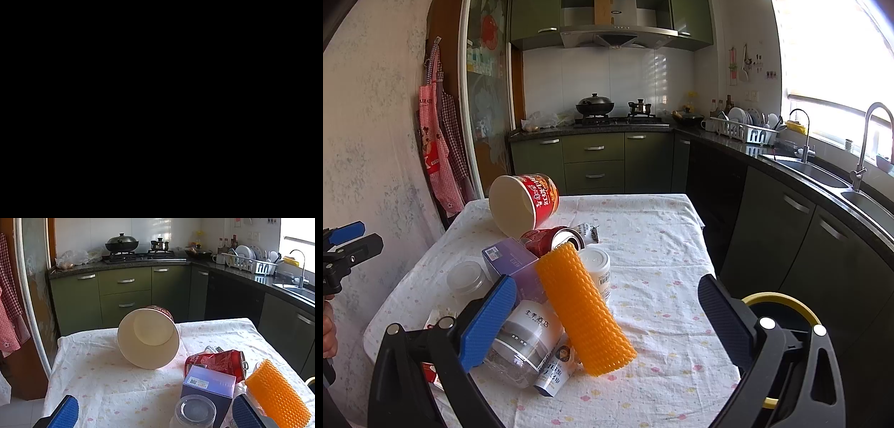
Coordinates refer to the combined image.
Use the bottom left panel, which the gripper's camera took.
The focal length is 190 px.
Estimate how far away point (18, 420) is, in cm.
100.9
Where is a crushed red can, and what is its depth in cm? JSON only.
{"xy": [215, 360], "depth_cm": 32.4}
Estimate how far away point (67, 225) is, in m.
1.492
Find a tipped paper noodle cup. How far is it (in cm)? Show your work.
Pixel: (148, 341)
Endpoints: (137, 309), (159, 368)
Span in pixels = sqrt((159 - 137)^2 + (368 - 309)^2) = 63 px
Physical span ≈ 13.6 cm
Distance from the camera = focal length * physical span / span in pixels = 190 * 13.6 / 63 = 41.0 cm
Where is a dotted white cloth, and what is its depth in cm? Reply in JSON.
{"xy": [105, 398], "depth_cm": 34.4}
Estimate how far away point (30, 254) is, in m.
0.883
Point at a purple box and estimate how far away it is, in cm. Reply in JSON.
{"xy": [207, 390], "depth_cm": 25.5}
